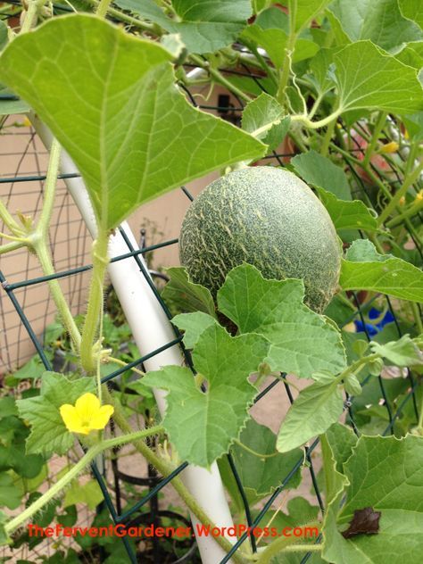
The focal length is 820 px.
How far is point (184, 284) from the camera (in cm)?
61.6
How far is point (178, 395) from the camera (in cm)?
50.6
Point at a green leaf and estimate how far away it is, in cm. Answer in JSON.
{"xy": [221, 396], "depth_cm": 50.3}
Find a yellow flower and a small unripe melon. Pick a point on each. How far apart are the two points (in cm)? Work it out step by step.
Yellow flower: at (86, 414), depth ≈ 50.4 cm
Small unripe melon: at (261, 233), depth ≈ 59.9 cm
Gap in the image plane ≈ 16.3 cm
Depth gap = 59.9 − 50.4 = 9.5 cm
Straight-line distance = √(gap in the image plane² + depth gap²) = √(16.3² + 9.5²) = 18.9 cm
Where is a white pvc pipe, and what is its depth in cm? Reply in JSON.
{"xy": [147, 339], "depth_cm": 60.6}
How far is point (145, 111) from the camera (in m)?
0.437
